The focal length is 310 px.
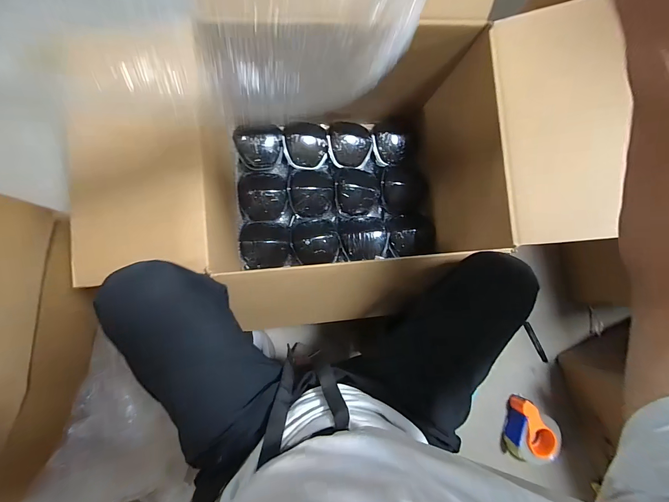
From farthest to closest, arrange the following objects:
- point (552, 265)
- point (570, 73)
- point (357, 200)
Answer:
point (552, 265) > point (357, 200) > point (570, 73)

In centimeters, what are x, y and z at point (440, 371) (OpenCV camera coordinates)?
(17.5, 19.9, 51.6)

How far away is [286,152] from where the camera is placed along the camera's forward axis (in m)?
0.810

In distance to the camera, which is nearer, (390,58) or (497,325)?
(390,58)

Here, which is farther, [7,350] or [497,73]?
[497,73]

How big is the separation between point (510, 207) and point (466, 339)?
246 mm

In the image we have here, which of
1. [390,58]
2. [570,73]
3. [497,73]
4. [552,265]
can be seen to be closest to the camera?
[390,58]

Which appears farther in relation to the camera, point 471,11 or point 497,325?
point 471,11

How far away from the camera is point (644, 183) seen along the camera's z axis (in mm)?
241

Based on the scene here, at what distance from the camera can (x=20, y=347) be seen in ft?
1.627

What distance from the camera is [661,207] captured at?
0.783 ft

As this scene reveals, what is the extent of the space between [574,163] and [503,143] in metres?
0.126

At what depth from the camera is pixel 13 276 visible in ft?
1.530

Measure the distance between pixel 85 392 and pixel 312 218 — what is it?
66.0 cm

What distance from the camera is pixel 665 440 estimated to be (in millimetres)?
210

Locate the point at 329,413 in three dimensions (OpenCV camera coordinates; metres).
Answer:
(-0.007, 0.230, 0.445)

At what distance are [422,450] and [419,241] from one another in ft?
2.087

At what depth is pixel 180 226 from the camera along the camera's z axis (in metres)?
0.474

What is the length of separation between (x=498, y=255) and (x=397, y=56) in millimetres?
307

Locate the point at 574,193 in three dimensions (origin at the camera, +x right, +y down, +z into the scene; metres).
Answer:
(0.373, -0.090, 0.486)

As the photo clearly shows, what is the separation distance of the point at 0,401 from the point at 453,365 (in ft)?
2.300

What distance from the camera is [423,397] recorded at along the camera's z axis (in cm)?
52.1

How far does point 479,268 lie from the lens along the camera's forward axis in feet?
1.594
